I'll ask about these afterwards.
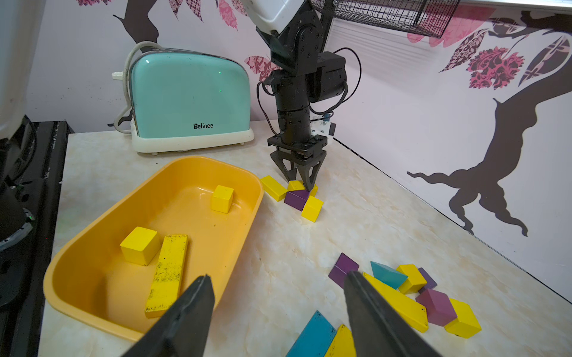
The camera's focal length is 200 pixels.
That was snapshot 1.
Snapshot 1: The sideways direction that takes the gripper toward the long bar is right.
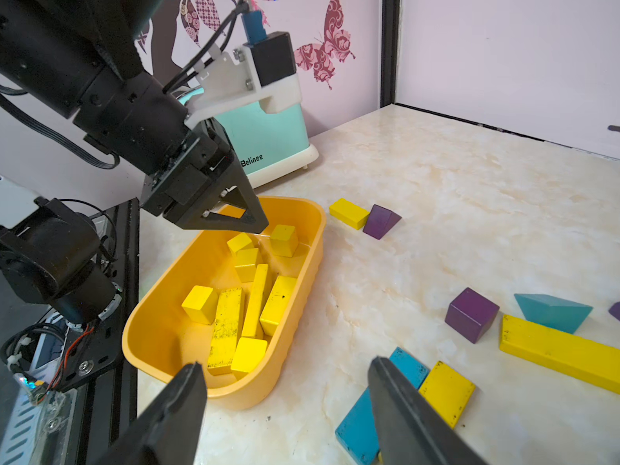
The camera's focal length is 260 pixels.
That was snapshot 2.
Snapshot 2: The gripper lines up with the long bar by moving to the right.
